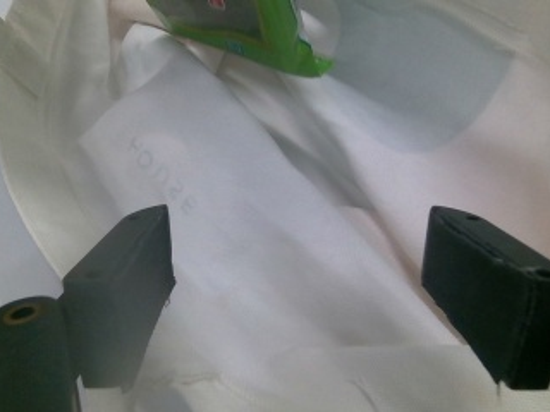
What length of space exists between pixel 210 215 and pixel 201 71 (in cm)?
7.2

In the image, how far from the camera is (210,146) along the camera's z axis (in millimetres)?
163

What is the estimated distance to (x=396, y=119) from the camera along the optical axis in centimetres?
20.0

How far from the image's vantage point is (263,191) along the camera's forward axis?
0.151 metres

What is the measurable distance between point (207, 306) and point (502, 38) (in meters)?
0.170

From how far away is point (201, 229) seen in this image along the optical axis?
16.8 centimetres

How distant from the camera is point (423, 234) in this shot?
166 mm

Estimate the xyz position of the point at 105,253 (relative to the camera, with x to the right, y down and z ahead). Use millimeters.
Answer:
(-34, 9, 74)

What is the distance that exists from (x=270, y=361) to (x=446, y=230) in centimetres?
9.4

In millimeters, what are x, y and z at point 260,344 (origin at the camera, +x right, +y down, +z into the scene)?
(-6, 58, 155)

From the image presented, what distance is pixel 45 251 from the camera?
113 millimetres

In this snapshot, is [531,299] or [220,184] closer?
[531,299]

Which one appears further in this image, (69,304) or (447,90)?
(447,90)

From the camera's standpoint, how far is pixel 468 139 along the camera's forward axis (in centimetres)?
17.7

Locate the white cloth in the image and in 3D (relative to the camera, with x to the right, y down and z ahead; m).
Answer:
(262, 213), at (-0.005, 0.003, 0.154)

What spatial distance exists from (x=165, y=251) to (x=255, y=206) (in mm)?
66

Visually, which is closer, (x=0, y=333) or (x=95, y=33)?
(x=0, y=333)

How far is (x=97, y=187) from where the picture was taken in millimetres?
187
